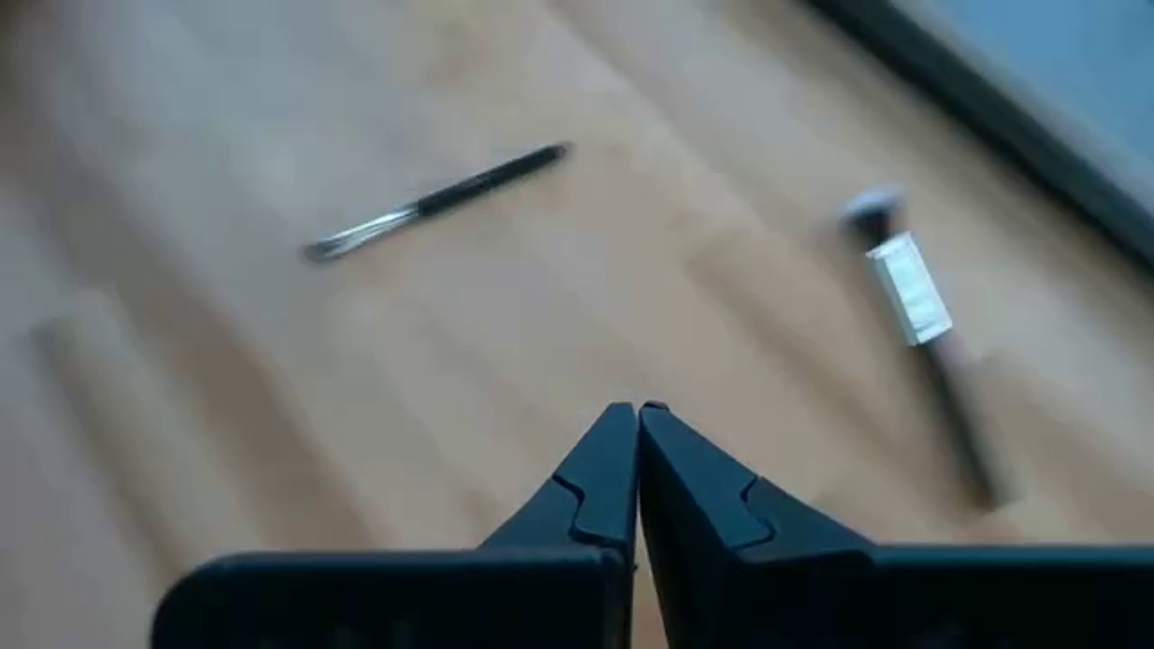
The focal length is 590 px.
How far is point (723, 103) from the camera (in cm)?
28.7
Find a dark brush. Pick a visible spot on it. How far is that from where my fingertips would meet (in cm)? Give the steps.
Where the fingertips would meet: at (646, 424), depth ≈ 10.9 cm
Dark brush: at (433, 199), depth ≈ 28.1 cm
Forward = object depth - fingertip depth = 28.1 - 10.9 = 17.2 cm
Right of the fingertips ≈ -8.5 cm
Down from the fingertips ≈ -7.9 cm
Straight-line distance = √(forward² + right² + down²) = √(17.2² + (-8.5)² + (-7.9)²) = 20.7 cm
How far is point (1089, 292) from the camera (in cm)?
25.0
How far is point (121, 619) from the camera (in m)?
0.242
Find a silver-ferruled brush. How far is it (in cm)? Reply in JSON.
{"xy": [954, 413], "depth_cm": 24.0}
